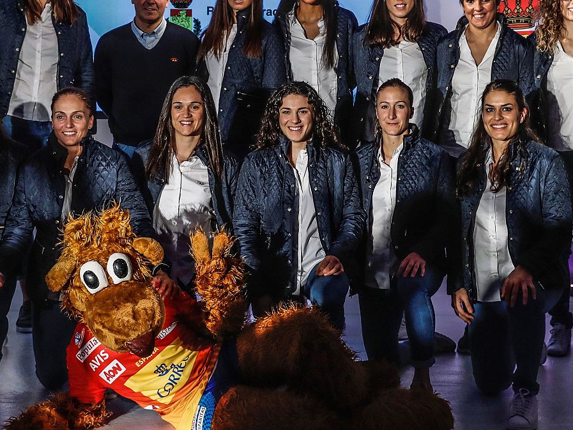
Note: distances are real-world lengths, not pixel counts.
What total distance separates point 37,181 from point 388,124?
4.54 ft

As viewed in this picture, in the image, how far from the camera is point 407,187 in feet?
11.3

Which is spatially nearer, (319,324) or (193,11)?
(319,324)

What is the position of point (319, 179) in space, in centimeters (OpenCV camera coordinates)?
(13, -14, 344)

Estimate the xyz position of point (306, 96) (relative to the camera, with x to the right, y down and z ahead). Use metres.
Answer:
(0.08, -0.47, 3.46)

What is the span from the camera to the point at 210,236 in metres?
3.51

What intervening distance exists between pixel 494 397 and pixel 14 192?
1973 mm

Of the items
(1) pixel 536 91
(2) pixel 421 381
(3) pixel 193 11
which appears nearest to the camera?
(2) pixel 421 381

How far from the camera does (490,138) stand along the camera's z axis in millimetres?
3309

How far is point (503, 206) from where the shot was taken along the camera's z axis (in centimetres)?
329

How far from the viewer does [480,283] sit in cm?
331

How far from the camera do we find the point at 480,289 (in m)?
3.31

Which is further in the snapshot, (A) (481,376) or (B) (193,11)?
(B) (193,11)

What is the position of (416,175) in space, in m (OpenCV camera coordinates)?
(0.51, -0.15, 3.43)

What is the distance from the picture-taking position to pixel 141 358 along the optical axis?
2729 mm

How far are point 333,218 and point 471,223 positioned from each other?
53 cm

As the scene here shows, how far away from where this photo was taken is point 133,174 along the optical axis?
140 inches

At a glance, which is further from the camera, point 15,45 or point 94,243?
point 15,45

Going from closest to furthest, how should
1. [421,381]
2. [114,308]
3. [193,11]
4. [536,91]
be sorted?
[114,308]
[421,381]
[536,91]
[193,11]

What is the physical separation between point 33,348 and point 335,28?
1.92 m

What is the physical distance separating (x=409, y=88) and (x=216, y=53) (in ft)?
3.04

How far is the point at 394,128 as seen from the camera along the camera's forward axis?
11.3 ft

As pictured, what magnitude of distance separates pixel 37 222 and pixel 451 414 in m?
1.69
